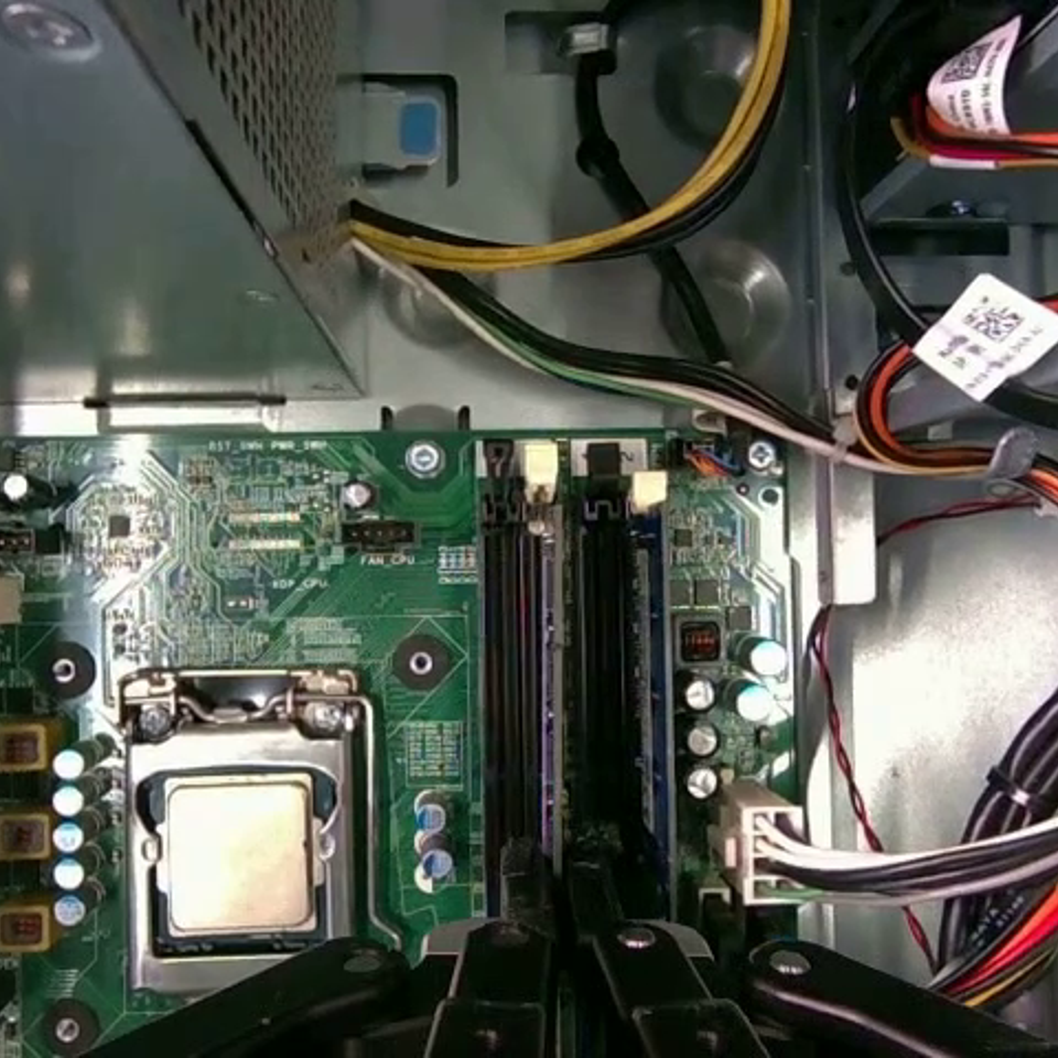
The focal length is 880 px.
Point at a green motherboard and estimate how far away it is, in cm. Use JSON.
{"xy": [128, 682], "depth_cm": 18.1}
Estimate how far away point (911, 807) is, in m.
0.205
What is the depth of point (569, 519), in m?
0.172
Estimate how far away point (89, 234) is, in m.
0.097
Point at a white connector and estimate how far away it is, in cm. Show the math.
Location: (746, 803)
Edges: (751, 905), (758, 784)
Size in the image = √((758 − 751)² + (905 − 784)²) = 121 px
Real size ≈ 2.3 cm
Distance from the camera = focal length × real size ÷ size in the image = 880 × 2.3 ÷ 121 = 16.7 cm
